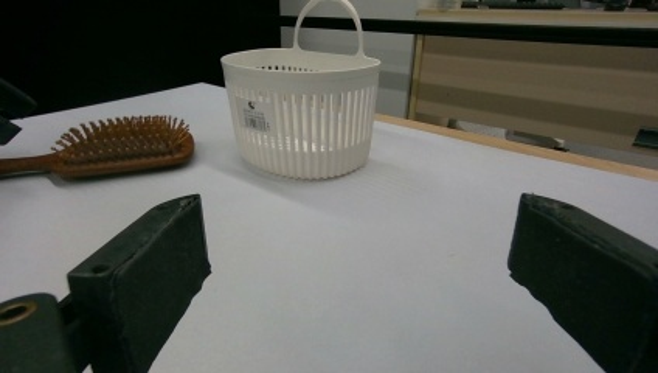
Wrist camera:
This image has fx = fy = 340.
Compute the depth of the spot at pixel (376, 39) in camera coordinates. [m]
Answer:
1.470m
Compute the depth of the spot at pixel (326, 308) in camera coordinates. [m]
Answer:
0.188m
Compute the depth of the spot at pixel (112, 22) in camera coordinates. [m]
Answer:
1.233m
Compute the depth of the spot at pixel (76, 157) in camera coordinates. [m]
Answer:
0.311m
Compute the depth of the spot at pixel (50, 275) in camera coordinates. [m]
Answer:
0.208m
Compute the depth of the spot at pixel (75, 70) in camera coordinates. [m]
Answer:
1.178m
